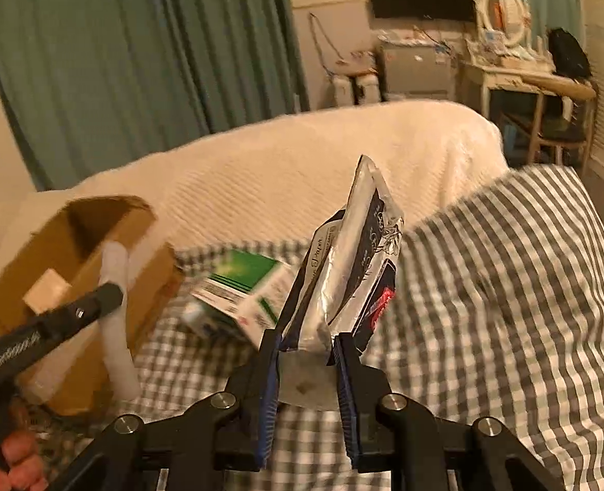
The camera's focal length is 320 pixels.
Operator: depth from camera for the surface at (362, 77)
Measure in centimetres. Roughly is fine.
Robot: about 165 centimetres
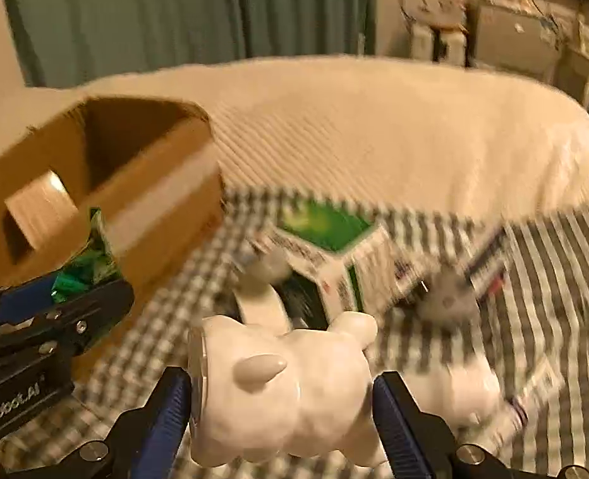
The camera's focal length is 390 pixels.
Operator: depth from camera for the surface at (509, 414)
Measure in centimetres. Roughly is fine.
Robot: about 23 centimetres
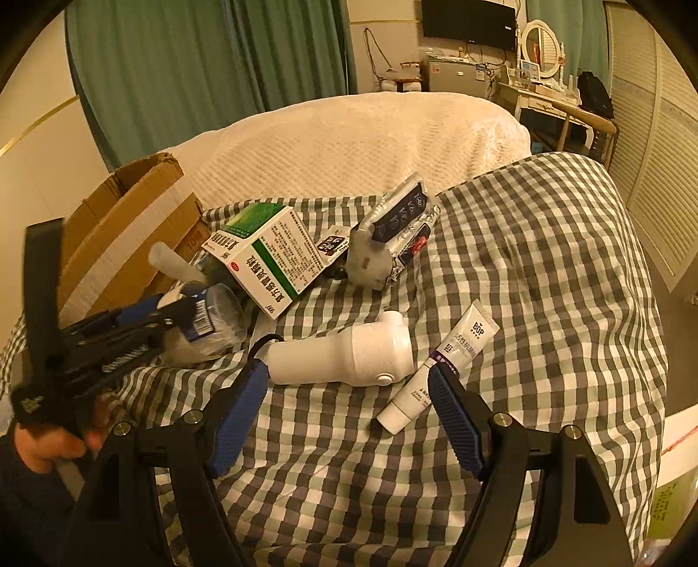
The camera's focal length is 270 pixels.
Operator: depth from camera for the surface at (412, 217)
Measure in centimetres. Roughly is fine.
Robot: about 24 centimetres
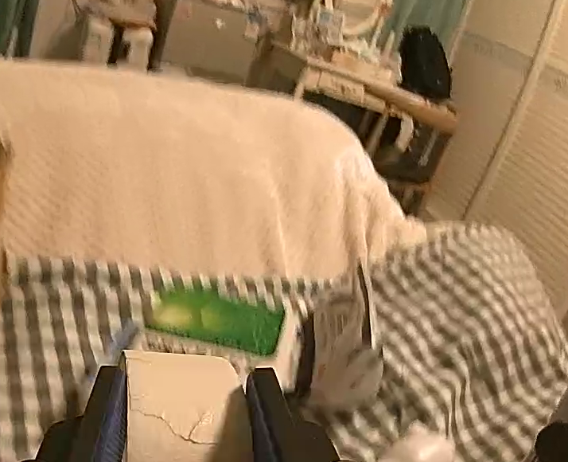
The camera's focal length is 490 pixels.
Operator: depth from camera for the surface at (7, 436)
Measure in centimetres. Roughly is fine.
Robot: about 24 centimetres
